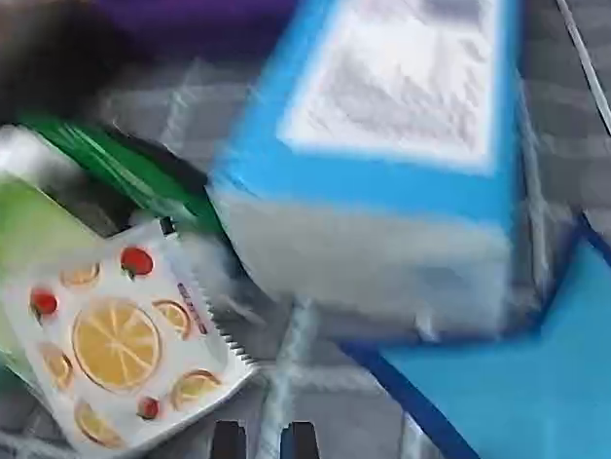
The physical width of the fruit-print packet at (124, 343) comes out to 61 millimeters.
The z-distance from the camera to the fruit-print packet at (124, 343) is 188 millimeters.
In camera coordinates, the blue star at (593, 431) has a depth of 159 millimeters.
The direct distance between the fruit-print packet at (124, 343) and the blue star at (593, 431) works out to 150 millimeters.
